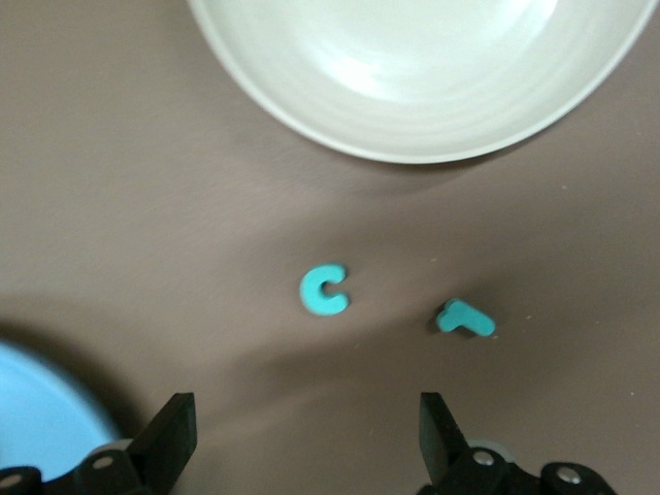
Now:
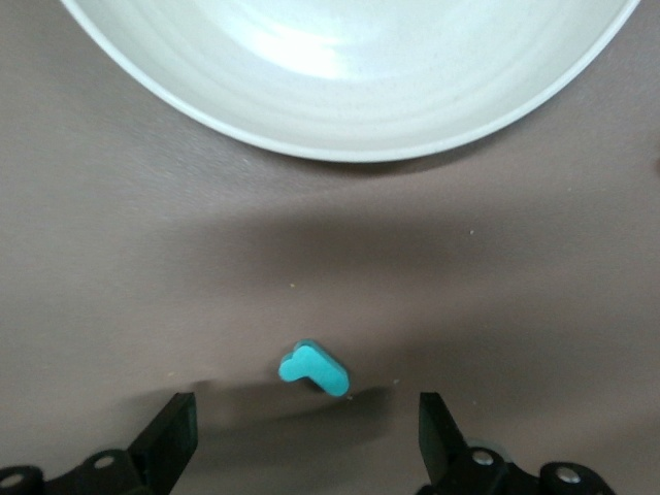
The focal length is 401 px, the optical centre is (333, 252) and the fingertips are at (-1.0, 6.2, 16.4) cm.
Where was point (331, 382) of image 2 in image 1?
[481, 326]
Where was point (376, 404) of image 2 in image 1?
[518, 338]
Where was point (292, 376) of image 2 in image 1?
[449, 327]
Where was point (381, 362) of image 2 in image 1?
[515, 303]
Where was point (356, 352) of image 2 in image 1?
[495, 296]
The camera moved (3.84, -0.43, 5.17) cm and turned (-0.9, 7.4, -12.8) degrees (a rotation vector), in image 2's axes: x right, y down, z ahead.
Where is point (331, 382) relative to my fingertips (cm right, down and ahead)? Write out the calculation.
Match in image 1: (481, 326)
Lens distortion: small
Without the rotation = (481, 326) rotated by (0.9, -7.4, 12.8) degrees = (406, 341)
Parallax in x = 406 - 331 = 75 px
Pixels from centre = 406 - 333 = 73 px
Depth = (focal length * move right - pixels from centre * move ahead) / parallax = (401 * 3.84 - 73 * 5.17) / 75 = (1539.84 - 377.41) / 75 = 1162.43 / 75 = 15.5 cm
Right of the camera = (x - centre x) * depth / focal length = (331 - 333) * 15.5 / 401 = -0.1 cm
Down from the camera = (y - centre y) * depth / focal length = (382 - 252) * 15.5 / 401 = 5.0 cm
From the fingertips = (right, down, depth) - fingertips = (-0.1, 5.0, 15.5) - (-1.0, 6.2, 16.4) = (0.9, -1.2, -0.9) cm
If I closed now, would that point be between the fingertips? maybe
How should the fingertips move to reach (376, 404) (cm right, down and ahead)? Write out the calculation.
Match in image 1: (518, 338)
Lens distortion: small
Without the rotation = (518, 338) rotated by (0.9, -7.4, 12.8) degrees = (437, 359)
Parallax in x = 437 - 376 = 61 px
Pixels from centre = 437 - 333 = 104 px
Depth = (focal length * move right - pixels from centre * move ahead) / parallax = (401 * 3.84 - 104 * 5.17) / 61 = (1539.84 - 537.68) / 61 = 1002.16 / 61 = 16.4 cm
Right of the camera = (x - centre x) * depth / focal length = (376 - 333) * 16.4 / 401 = 1.8 cm
Down from the camera = (y - centre y) * depth / focal length = (404 - 252) * 16.4 / 401 = 6.2 cm
From the fingertips = (right, down, depth) - fingertips = (1.8, 6.2, 16.4) - (-1.0, 6.2, 16.4) = (2.8, 0.0, 0.0) cm
If I closed now, would that point be between the fingertips? maybe
